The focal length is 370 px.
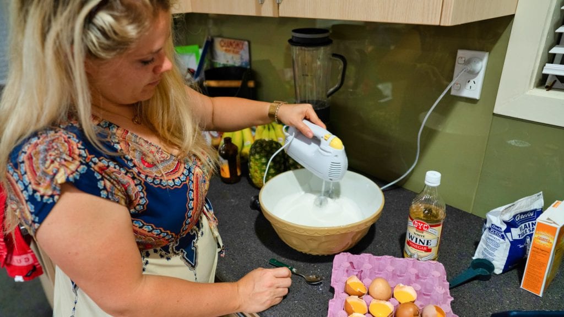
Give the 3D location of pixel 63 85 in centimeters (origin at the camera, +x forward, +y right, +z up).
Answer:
(54, -32, 11)

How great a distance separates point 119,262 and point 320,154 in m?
0.51

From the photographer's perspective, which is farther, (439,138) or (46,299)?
(46,299)

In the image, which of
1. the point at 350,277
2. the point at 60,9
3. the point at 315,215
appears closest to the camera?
the point at 60,9

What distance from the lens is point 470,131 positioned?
101 cm

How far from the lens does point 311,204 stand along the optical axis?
3.50ft

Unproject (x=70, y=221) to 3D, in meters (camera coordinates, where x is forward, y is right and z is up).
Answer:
(0.53, -0.30, -0.09)

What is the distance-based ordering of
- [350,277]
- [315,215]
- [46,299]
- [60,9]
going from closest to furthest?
[60,9] < [350,277] < [315,215] < [46,299]

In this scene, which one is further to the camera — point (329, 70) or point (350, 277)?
point (329, 70)

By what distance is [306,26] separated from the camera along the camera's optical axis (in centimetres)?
128

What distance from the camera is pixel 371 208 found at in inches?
38.9

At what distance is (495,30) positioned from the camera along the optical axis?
88cm

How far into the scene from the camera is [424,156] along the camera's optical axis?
1131 millimetres

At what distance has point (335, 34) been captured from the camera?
1219 mm

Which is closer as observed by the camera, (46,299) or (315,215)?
(315,215)

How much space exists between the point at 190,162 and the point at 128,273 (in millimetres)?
260

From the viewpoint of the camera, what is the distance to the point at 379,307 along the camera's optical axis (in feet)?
2.38

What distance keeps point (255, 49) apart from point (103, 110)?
3.06 ft

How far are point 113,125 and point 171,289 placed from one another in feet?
1.02

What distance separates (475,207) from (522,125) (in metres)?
0.28

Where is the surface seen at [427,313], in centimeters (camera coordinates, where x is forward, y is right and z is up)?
(69, 27, -29)

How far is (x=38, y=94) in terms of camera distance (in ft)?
1.78

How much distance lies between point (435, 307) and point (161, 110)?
0.68 m
